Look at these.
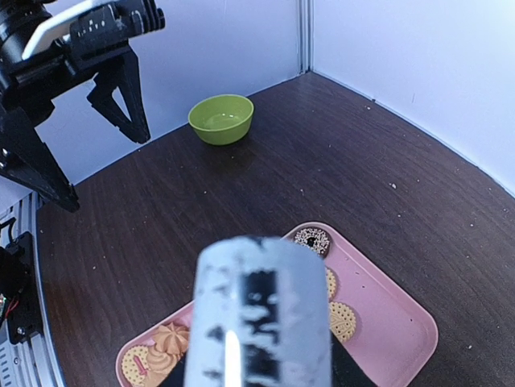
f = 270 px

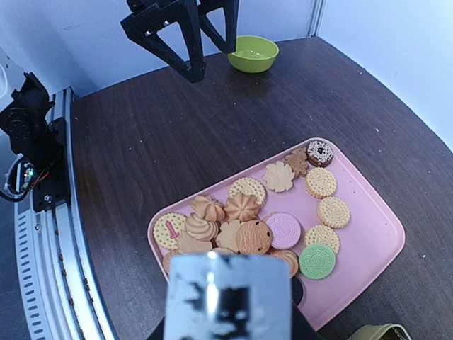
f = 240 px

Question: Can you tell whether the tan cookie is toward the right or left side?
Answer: right

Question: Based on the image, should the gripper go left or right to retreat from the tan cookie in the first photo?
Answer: left

